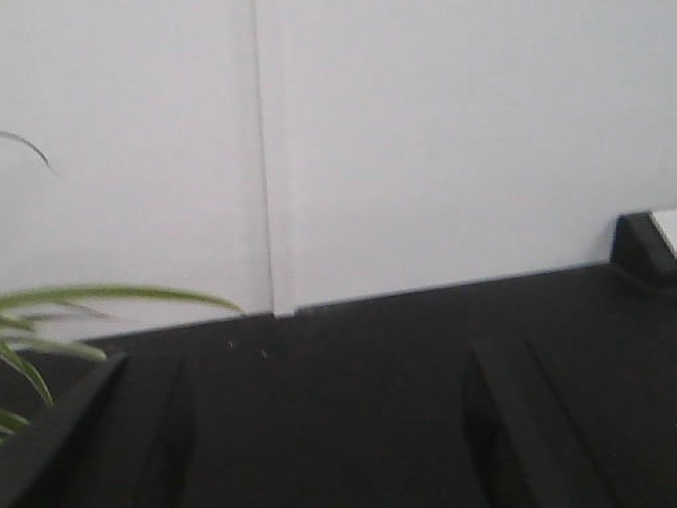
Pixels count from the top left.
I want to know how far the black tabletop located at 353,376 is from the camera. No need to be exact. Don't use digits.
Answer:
six hundred fifty-seven millimetres
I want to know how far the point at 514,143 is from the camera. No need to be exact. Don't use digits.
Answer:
seven hundred sixty-eight millimetres
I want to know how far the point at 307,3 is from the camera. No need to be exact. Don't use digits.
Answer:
six hundred forty-one millimetres
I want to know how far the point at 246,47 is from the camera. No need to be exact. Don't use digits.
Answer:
six hundred forty-one millimetres
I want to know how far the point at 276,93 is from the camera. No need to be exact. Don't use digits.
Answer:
six hundred sixty-eight millimetres
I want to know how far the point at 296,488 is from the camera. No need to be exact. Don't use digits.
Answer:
five hundred twenty-six millimetres
